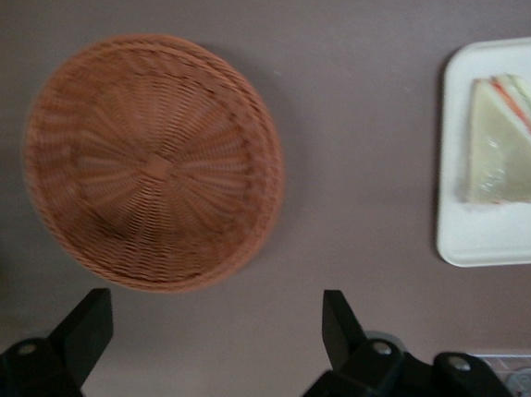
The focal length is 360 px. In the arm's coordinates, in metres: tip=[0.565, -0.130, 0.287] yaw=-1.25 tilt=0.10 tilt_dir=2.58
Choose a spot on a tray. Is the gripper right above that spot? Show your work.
Tray: pixel (485, 235)
Spot straight below the gripper: (251, 174)
Error right in the picture ≈ 0.288 m
Error up in the picture ≈ -0.084 m
Picture right, in the arm's axes = (cos(yaw), sin(yaw)) = (cos(-1.25), sin(-1.25)) = (0.315, -0.949)
Picture up, in the arm's axes = (-sin(yaw), cos(yaw)) = (0.949, 0.315)
Move = error right * picture right + error up * picture up = 0.288 * (0.315, -0.949) + (-0.084) * (0.949, 0.315) = (0.011, -0.300) m
Goal = tip + move = (0.565, -0.130) + (0.011, -0.300) = (0.576, -0.430) m
Length of the move = sqrt(0.011^2 + (-0.300)^2) = 0.300 m
Lined up (within 0.02 m)? 0.300 >= 0.02, so no
